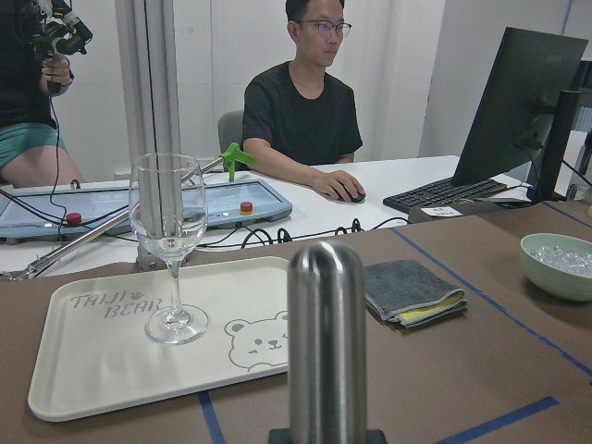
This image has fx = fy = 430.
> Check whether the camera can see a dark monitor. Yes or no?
Yes.
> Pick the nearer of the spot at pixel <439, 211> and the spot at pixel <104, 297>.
The spot at pixel <104, 297>.
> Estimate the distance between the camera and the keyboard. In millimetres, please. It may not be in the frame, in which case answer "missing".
1236 mm.
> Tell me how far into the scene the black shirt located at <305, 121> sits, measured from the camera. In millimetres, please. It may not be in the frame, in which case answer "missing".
1556 mm.
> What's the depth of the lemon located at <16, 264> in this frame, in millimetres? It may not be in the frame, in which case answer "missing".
missing
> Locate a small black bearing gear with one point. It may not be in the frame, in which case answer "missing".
missing
